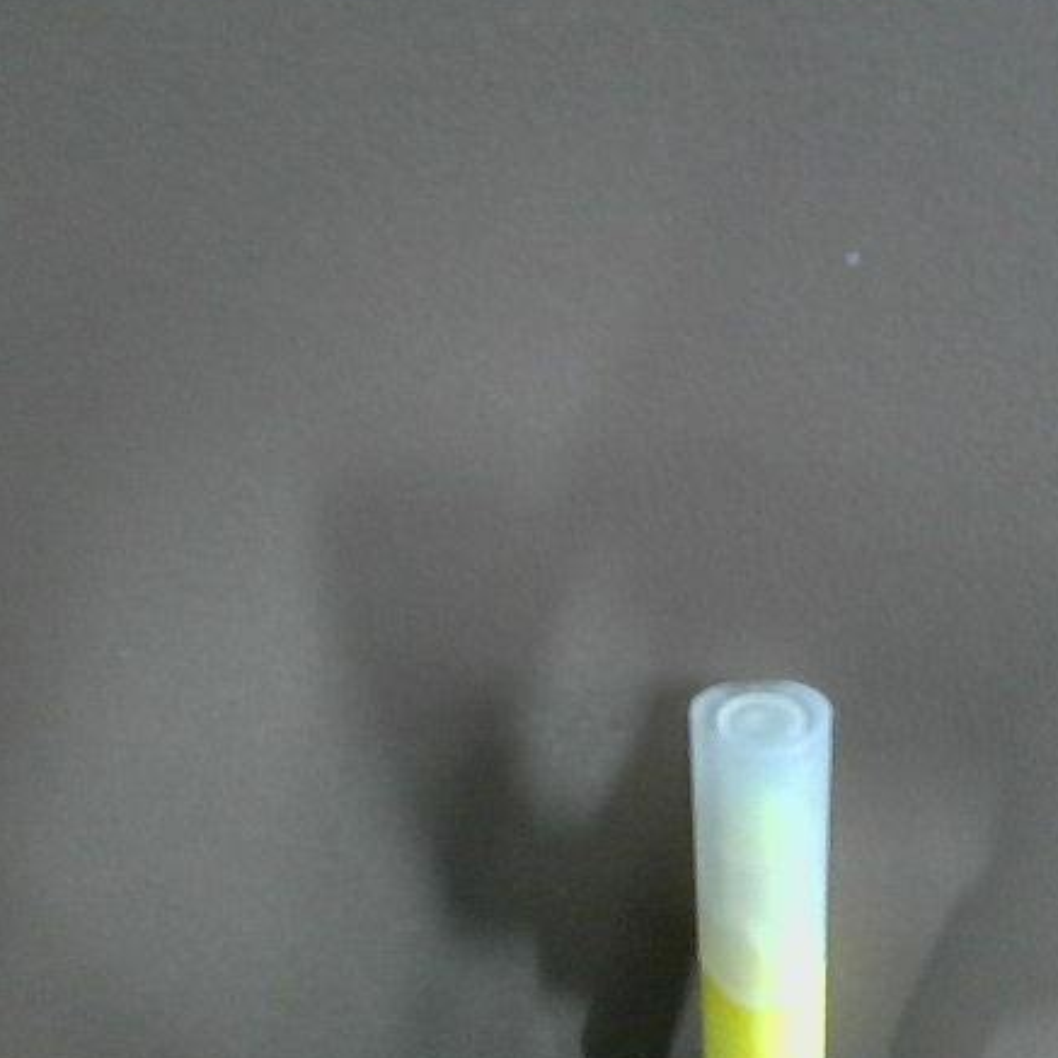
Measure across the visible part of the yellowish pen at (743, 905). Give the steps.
Real span ≈ 1.5 cm
Opposite edges: (698, 905), (824, 905)
Span in the image = 824 - 698 = 126 px
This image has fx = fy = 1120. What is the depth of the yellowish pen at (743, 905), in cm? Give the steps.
Depth = focal length * real span / span in the image = 1120 * 1.5 / 126 = 13.3 cm
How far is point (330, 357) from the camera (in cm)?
11.8
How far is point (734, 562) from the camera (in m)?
0.126
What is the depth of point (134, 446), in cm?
12.2
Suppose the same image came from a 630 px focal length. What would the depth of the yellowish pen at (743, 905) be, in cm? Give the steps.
Depth = focal length * real span / span in the image = 630 * 1.5 / 126 = 7.5 cm
